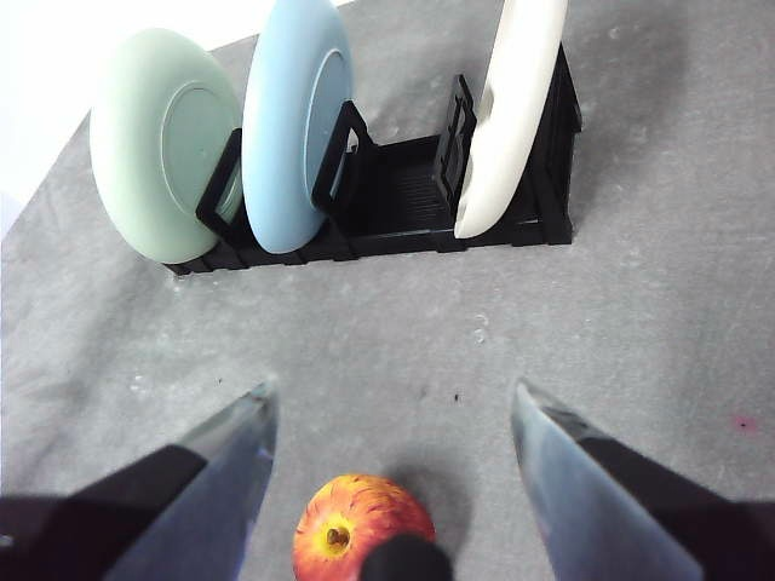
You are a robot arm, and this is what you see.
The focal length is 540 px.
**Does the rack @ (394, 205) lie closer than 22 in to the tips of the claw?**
yes

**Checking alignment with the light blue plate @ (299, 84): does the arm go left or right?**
left

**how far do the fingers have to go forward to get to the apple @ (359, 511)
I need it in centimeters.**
10.2 cm

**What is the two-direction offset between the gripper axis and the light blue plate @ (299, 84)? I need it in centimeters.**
left 6.0 cm; up 6.8 cm

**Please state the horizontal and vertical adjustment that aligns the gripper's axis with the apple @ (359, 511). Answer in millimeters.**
left 19 mm; down 132 mm

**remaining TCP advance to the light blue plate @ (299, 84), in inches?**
9.9 in

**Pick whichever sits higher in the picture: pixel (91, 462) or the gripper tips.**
the gripper tips

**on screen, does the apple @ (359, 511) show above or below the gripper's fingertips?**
below

